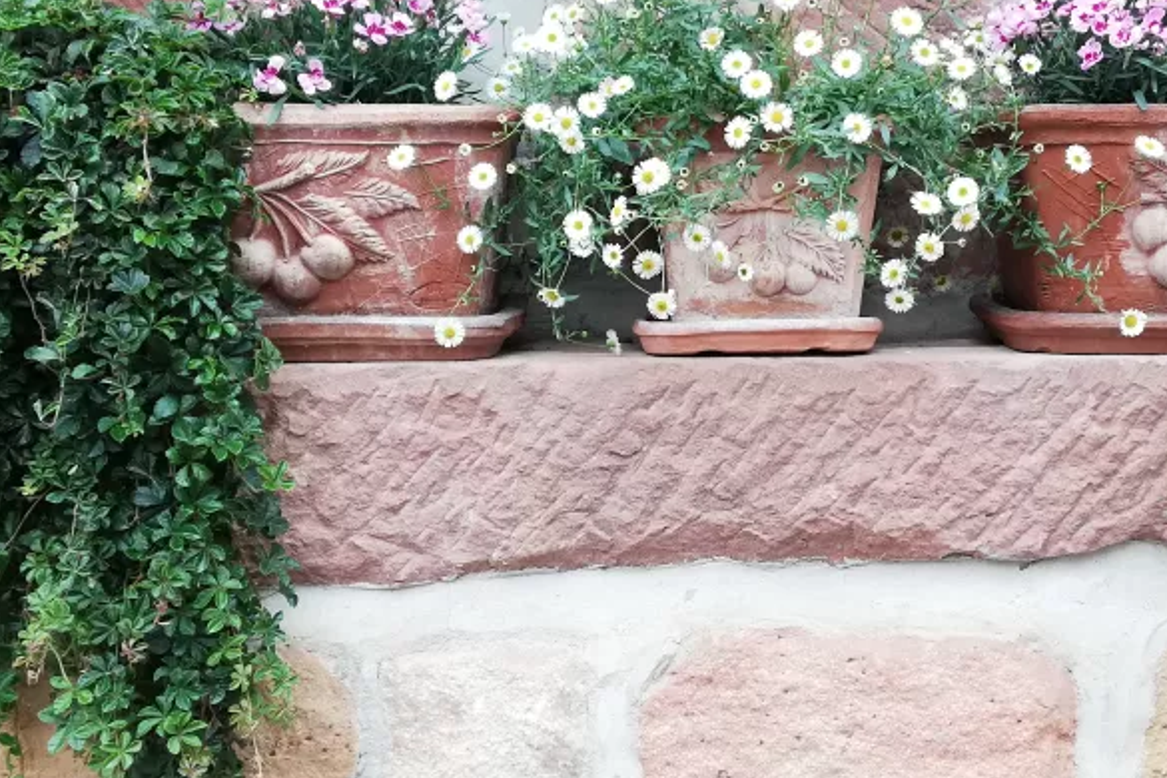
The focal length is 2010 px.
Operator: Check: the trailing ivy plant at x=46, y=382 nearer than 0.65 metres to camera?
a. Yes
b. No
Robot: b
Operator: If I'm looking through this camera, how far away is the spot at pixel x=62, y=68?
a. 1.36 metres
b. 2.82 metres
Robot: a
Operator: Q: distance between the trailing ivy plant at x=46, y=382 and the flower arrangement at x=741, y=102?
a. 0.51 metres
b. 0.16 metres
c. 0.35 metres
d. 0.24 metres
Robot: a
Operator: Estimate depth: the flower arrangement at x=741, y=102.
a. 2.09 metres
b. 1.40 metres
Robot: b
